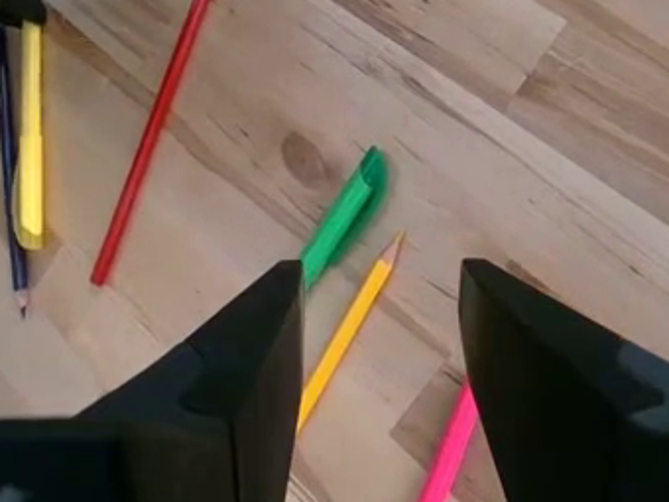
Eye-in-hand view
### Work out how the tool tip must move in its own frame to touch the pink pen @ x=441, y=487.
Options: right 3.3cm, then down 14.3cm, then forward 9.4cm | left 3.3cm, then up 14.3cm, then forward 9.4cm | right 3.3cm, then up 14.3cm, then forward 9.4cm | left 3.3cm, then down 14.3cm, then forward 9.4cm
right 3.3cm, then down 14.3cm, then forward 9.4cm

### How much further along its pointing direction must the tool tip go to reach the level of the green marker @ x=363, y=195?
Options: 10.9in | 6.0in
6.0in

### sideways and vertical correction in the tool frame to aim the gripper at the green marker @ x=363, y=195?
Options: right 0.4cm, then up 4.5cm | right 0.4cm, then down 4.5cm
right 0.4cm, then down 4.5cm

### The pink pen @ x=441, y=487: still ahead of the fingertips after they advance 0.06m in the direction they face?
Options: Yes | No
Yes

